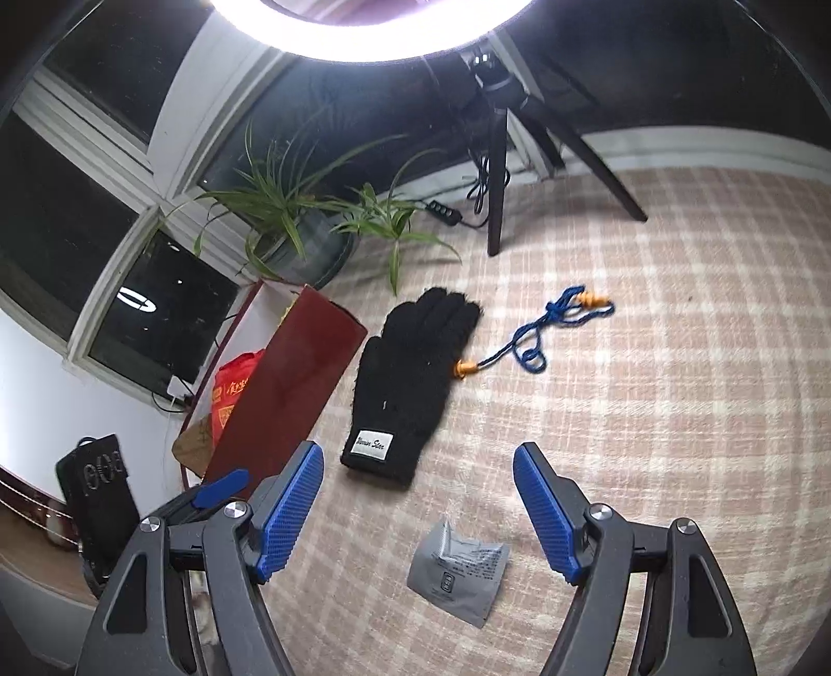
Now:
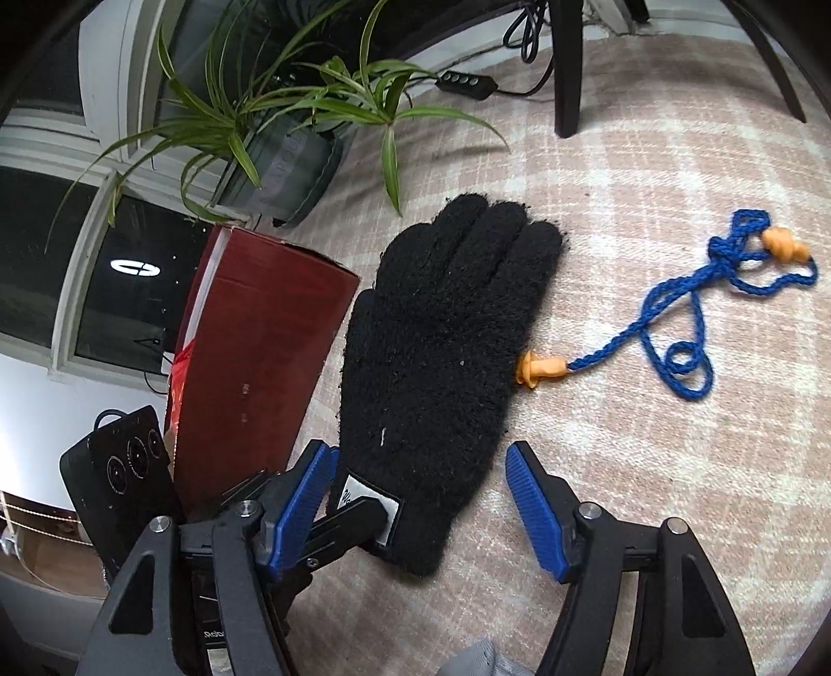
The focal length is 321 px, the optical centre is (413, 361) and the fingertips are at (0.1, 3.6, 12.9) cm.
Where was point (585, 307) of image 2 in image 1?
[488, 340]
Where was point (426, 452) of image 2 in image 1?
[407, 411]
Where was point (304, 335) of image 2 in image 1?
[330, 360]
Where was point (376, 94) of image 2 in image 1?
[392, 220]
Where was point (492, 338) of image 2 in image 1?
[443, 354]
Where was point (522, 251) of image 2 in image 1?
[460, 315]
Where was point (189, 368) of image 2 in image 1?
[253, 371]
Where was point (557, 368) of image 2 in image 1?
[473, 366]
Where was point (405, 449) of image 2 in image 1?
[396, 410]
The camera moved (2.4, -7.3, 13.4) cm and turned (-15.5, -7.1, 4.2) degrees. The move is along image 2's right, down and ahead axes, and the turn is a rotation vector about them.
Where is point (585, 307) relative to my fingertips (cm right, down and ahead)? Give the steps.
Same point in image 1: (488, 340)
Lens distortion: too large to triangulate
Estimated depth ≈ 11.3 cm
Right of the camera ≈ 6.8 cm
Down from the camera ≈ -2.1 cm
Offset = (right, down, depth) - fingertips = (6.8, -2.1, 11.3) - (0.1, 3.6, 12.9) = (6.7, -5.7, -1.6) cm
If I closed now, would that point be between the fingertips? no
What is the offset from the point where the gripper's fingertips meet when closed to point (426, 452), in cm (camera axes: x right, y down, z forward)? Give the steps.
Same point in image 1: (407, 411)
Lens distortion: small
Without the rotation = (407, 411) rotated by (15.5, 7.1, -4.2) degrees = (448, 322)
Shift in y = 322 - 452 = -130 px
Pixels from centre = 322 - 361 = -39 px
Depth = (focal length × move down - pixels from centre × move ahead) / shift = (321 × (-7.3) - (-39) × 13.4) / (-130) = (-2343.3 - (-522.6)) / (-130) = -1820.7 / (-130) = 14.0 cm
Right of the camera = (x - centre x) × depth / focal length = (426 - 413) × 14.0 / 321 = 0.6 cm
Down from the camera = (y - centre y) × depth / focal length = (452 - 361) × 14.0 / 321 = 4.0 cm
Offset = (right, down, depth) - fingertips = (0.6, 4.0, 14.0) - (0.1, 3.6, 12.9) = (0.5, 0.4, 1.1) cm
If I closed now, would that point be between the fingertips? maybe
